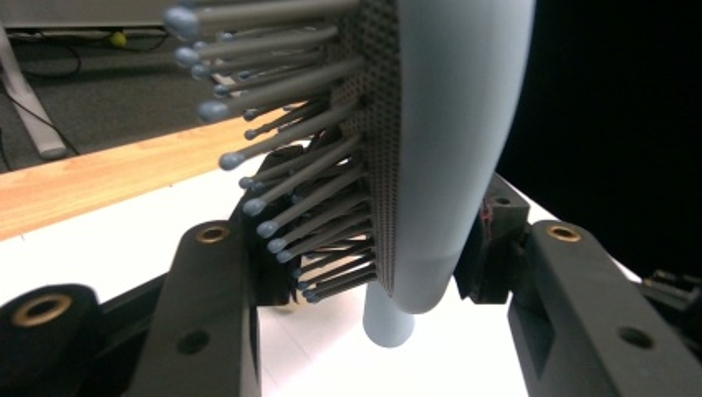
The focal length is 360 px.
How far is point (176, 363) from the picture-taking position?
0.160 ft

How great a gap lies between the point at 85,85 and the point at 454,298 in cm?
166.1

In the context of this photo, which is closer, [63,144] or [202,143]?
[202,143]

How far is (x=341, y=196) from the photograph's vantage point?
7.8 centimetres

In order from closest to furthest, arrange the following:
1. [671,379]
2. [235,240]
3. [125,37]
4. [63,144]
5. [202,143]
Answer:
[671,379] < [235,240] < [202,143] < [63,144] < [125,37]

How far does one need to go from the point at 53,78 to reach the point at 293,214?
5.929ft

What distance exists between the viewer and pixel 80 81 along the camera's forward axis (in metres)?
1.42

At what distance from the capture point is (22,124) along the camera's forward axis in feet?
3.84

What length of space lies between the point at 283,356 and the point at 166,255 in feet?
0.44

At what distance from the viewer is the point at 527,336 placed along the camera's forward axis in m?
0.07

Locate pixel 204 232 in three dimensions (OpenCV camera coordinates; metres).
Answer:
(-0.032, 0.008, 0.080)

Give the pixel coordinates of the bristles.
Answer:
(282,177)

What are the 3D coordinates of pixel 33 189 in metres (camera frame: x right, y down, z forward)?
(-0.301, -0.008, 0.338)

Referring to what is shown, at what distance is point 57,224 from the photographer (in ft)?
0.99

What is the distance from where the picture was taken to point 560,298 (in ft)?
0.20

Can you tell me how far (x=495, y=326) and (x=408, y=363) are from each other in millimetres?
109

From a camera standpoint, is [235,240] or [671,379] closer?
[671,379]

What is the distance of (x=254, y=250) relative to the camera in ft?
0.28
